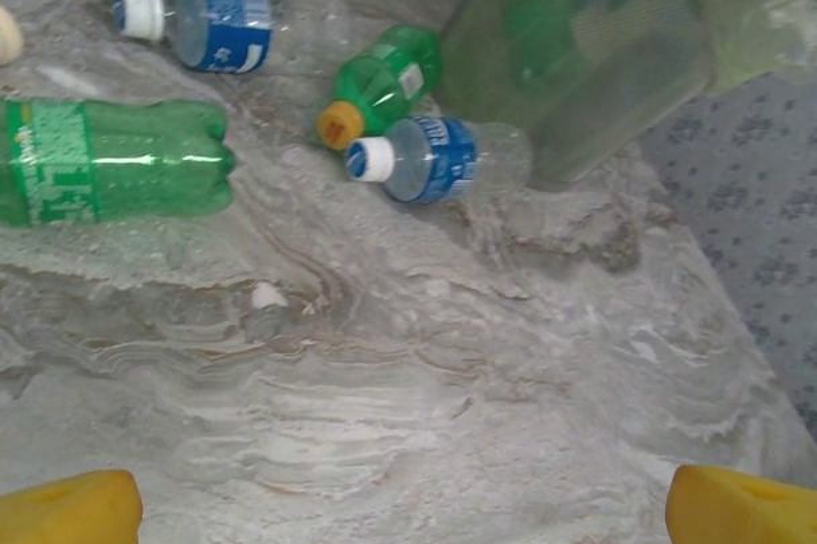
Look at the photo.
Question: Someone ordered these by distance from the lens, farthest first: the green bottle @ [39, 161], then the orange cap @ [340, 124]. Is that wrong or correct?
Answer: wrong

Question: To slide the green bottle @ [39, 161] toward the centre of the photo, which side of it should I push, left or right?
Answer: left

Question: Which vertical rule-of-thirds line is the green bottle @ [39, 161] farther from: right or left?
Answer: right

Question: Assuming they are the same real size, which would fill more of this camera's frame, the green bottle @ [39, 161] or the orange cap @ [340, 124]?
Answer: the green bottle

